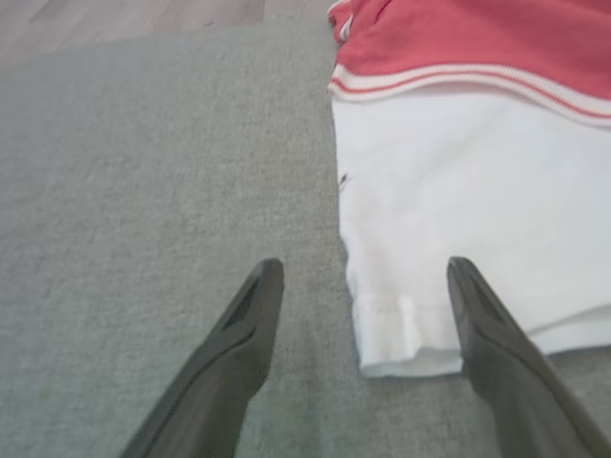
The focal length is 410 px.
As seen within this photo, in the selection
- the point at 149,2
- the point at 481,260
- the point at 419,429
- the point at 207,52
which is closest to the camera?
the point at 419,429

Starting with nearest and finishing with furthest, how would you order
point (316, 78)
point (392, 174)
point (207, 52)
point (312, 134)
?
point (392, 174) → point (312, 134) → point (316, 78) → point (207, 52)

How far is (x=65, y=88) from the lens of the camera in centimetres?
23.8

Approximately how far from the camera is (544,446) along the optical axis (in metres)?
0.06

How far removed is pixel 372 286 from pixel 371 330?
0.49 inches

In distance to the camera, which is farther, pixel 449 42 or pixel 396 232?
pixel 449 42

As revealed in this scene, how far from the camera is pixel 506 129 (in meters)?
0.14

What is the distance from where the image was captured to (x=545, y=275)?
0.329 feet

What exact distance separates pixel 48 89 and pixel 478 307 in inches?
9.96

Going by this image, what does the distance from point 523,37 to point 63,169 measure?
194 millimetres

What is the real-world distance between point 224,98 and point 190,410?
0.517ft

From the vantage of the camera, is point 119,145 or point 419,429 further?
point 119,145

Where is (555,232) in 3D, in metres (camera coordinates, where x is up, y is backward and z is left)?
(-0.001, -0.108, -0.071)

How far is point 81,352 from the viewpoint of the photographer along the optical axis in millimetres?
118

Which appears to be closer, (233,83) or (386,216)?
(386,216)

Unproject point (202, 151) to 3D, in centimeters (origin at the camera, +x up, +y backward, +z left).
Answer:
(3.0, -16.8, 3.9)

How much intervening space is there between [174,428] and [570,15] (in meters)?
0.18

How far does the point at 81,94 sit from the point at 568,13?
9.07 inches

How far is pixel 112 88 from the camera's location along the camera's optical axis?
225 millimetres

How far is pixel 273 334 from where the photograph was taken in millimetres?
89

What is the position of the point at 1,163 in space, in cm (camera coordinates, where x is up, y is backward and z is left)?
(2.9, -19.5, 13.1)

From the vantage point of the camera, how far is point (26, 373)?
0.12 m

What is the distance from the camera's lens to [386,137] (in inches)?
5.80
